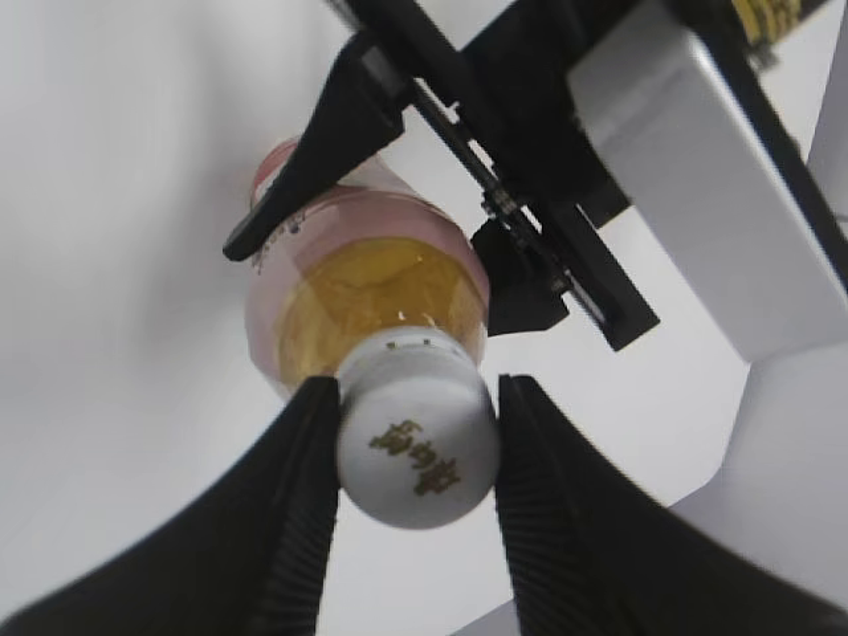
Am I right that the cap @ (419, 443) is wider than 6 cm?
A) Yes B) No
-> B
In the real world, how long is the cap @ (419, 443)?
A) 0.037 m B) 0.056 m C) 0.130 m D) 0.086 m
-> A
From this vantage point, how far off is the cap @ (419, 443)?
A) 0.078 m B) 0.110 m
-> B
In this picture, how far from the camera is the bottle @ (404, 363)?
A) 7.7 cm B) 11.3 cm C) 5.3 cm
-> B
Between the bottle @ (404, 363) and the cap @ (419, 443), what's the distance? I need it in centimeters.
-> 1.4 cm.
